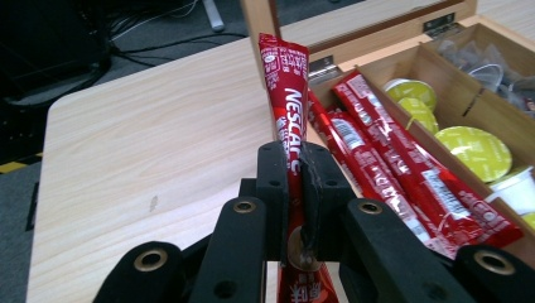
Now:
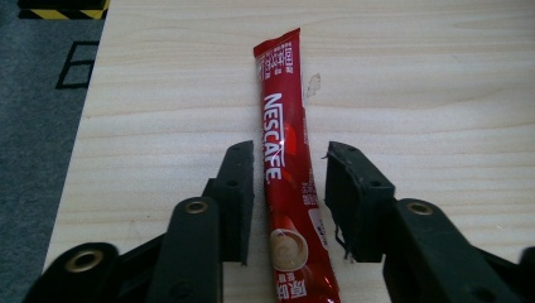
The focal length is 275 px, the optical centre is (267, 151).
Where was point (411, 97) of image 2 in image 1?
[204, 191]
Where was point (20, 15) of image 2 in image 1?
out of view
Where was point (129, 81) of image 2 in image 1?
[54, 237]
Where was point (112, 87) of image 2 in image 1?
[45, 243]
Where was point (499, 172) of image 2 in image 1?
hidden
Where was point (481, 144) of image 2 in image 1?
hidden
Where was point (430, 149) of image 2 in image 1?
[213, 217]
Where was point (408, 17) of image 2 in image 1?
[204, 142]
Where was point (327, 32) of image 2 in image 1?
[160, 168]
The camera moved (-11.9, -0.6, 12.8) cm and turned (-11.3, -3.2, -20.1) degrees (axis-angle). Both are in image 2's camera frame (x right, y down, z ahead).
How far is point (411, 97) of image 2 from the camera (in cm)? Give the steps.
Match in image 1: (204, 191)
Lens distortion: small
Without the rotation = (204, 191) rotated by (11.3, 3.2, 20.1) degrees = (219, 116)
Disparity in x = 219 − 411 = -192 px
Pixels from centre = 219 − 267 = -48 px
Depth = (focal length × move right − pixels from centre × move ahead) / disparity = (275 × (-11.9) − (-48) × 12.8) / (-192) = (-3272.5 − (-614.4)) / (-192) = -2658.1 / (-192) = 13.8 cm
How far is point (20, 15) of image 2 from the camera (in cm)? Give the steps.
Match in image 1: out of view, so can't triangulate
Depth ≈ 102.8 cm
